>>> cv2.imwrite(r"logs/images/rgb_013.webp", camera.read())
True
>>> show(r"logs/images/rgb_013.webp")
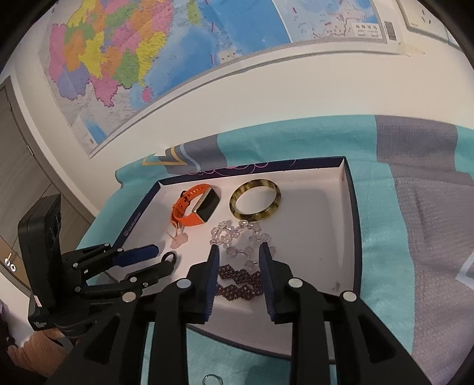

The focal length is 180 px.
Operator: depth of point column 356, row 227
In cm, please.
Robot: 11.9
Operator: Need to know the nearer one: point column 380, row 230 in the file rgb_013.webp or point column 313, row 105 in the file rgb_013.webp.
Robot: point column 380, row 230 in the file rgb_013.webp
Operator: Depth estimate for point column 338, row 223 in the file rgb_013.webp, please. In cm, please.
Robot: 15.1
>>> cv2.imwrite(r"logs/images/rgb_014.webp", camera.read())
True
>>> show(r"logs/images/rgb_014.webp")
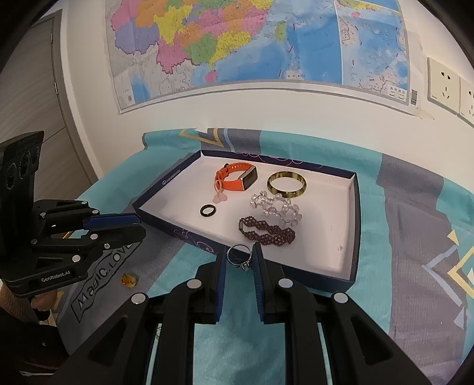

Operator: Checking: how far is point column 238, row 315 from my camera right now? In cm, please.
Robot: 14.5
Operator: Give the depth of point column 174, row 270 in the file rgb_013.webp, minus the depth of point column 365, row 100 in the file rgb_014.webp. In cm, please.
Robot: -3.2
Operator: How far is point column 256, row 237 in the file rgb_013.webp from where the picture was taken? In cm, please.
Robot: 17.6
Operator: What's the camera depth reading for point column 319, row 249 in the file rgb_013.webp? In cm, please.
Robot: 14.4
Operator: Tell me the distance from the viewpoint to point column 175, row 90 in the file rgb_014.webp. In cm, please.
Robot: 39.7
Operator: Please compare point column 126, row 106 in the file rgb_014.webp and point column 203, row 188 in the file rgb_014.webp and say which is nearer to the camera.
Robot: point column 203, row 188 in the file rgb_014.webp
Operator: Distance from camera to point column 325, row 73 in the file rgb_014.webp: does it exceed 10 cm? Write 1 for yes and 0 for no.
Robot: 1
